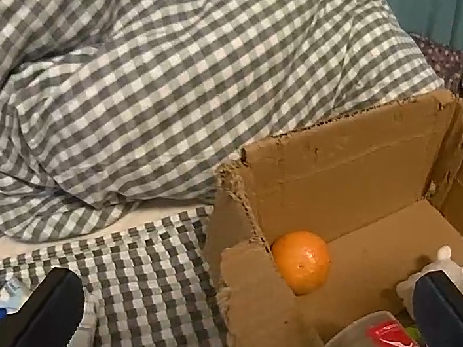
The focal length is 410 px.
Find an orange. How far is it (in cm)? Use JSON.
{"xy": [300, 252], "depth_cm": 33.1}
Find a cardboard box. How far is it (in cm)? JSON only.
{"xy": [395, 181], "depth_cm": 37.8}
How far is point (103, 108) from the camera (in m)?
0.343
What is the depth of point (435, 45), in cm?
172.6
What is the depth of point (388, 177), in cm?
36.9
